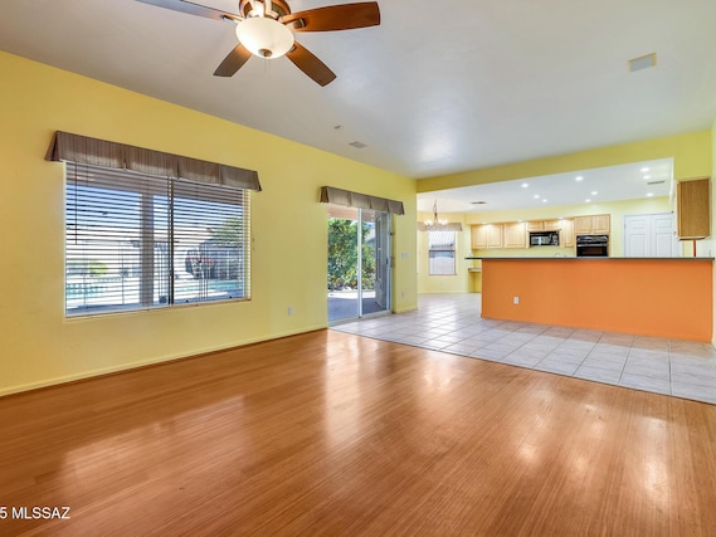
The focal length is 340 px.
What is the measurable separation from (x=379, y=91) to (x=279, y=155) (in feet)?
6.24

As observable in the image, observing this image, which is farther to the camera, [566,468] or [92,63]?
[92,63]

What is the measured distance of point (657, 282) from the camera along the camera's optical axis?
4.74 metres

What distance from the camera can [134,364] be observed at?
137 inches

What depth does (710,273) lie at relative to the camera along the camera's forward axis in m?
4.41

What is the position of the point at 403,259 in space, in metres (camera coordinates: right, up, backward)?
(0.92, 0.18, -6.88)

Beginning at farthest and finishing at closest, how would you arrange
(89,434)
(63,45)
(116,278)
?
(116,278)
(63,45)
(89,434)

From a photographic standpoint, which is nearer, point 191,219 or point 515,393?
point 515,393

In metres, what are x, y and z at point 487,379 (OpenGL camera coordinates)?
(1.18, -1.01, -3.08)

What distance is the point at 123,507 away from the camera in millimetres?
1543

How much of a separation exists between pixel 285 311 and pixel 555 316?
4.39m

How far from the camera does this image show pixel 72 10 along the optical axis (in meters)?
2.30

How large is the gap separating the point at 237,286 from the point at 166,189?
4.49ft

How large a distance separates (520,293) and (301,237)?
3951mm

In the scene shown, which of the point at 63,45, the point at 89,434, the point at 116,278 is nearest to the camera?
the point at 89,434

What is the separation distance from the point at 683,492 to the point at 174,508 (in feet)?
7.72

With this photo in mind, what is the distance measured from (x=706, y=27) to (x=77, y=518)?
4731 millimetres

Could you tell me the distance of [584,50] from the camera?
2652mm

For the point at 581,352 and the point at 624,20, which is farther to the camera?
the point at 581,352

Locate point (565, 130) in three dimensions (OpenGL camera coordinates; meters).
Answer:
(2.61, 1.74, -4.24)

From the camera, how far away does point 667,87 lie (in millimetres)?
3211

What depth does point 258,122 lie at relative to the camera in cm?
415

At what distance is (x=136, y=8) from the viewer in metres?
2.25
